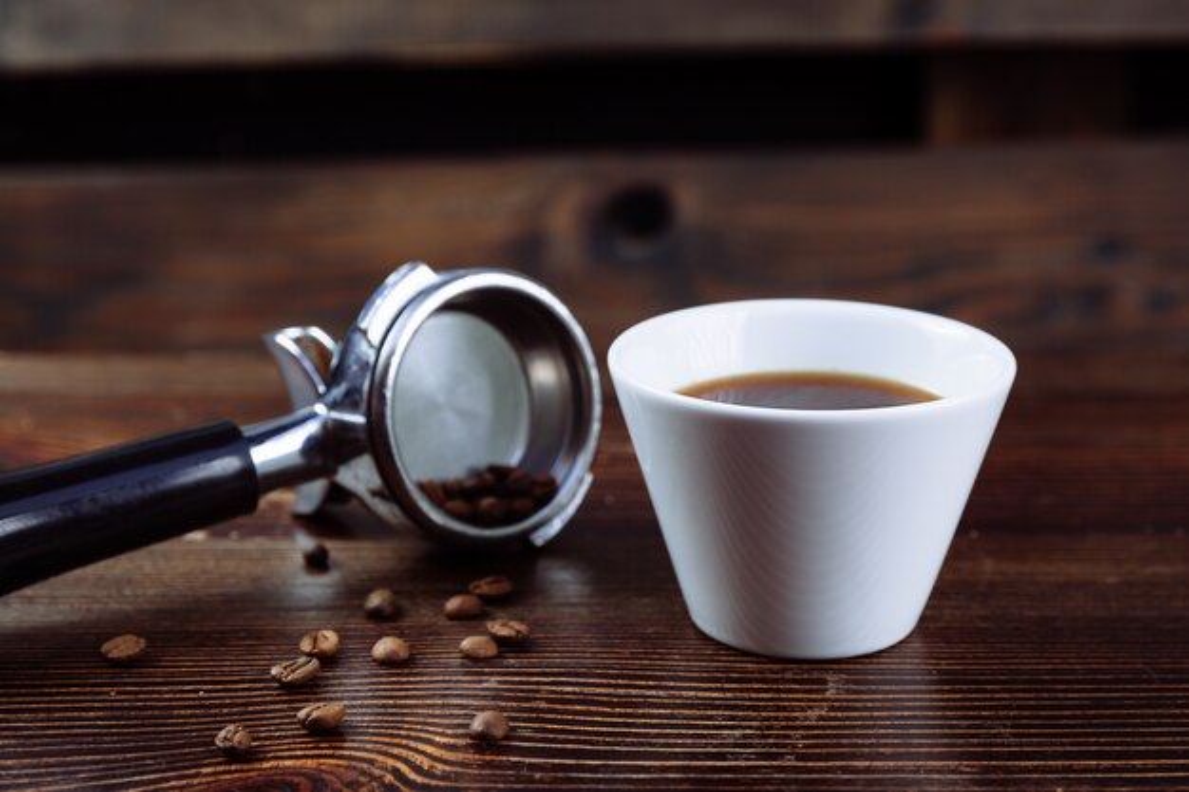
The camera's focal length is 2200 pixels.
longest dimension the cup rim at column 806, row 413 Answer: 90 mm
I need the width of the white ceramic cup at column 810, row 471. Answer: 79 mm
Let me know the depth of the white ceramic cup at column 810, row 471. Answer: 472 mm
How far does the cup rim at column 806, row 413 lie from the point of view of this shot? Answer: 465 mm
